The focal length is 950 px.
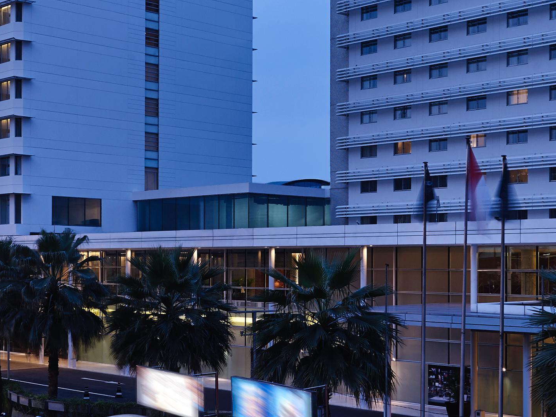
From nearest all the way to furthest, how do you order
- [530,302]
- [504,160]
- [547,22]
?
[504,160]
[530,302]
[547,22]

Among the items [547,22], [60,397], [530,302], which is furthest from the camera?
[547,22]

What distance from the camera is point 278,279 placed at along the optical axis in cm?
3360

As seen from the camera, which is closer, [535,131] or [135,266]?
[135,266]

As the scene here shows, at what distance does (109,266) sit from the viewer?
72312 millimetres

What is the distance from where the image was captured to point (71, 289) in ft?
150

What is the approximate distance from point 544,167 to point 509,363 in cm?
2539

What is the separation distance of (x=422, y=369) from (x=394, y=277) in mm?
15761

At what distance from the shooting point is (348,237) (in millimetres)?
52650

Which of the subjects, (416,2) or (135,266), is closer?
(135,266)

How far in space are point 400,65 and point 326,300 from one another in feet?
160

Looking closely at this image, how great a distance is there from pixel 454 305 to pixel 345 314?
64.7 ft

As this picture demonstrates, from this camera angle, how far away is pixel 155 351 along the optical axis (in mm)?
39187

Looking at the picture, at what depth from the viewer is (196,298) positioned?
3953 centimetres

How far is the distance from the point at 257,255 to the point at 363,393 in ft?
90.7

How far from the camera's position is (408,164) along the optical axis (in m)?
77.2

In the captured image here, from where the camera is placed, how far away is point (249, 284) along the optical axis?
6014cm

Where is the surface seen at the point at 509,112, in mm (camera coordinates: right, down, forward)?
(17724, -7341, 71473)

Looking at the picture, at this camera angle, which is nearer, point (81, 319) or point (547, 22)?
point (81, 319)

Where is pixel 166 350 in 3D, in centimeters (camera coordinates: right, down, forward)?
(-450, 574, 3901)

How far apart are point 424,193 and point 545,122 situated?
34754 millimetres

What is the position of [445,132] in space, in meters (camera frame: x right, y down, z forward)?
(13.43, -6.11, 75.16)

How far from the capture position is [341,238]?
5301cm
